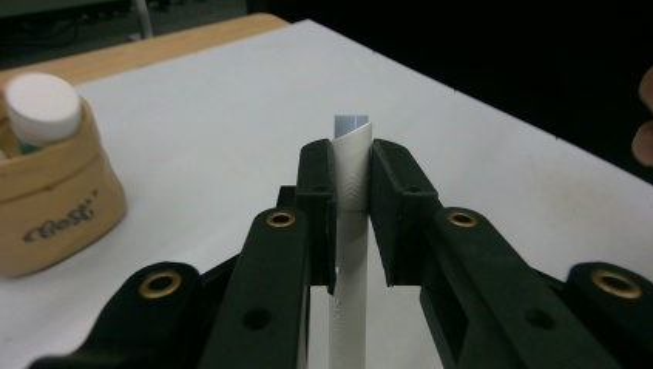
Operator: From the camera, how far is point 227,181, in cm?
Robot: Roughly 26.1 cm
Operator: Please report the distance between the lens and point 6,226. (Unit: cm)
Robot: Roughly 16.2 cm
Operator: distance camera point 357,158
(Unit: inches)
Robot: Roughly 3.6 in
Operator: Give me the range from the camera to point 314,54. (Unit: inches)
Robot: Roughly 17.0 in
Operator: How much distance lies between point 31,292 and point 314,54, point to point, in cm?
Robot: Roughly 36.7 cm
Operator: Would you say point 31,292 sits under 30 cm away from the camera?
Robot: Yep
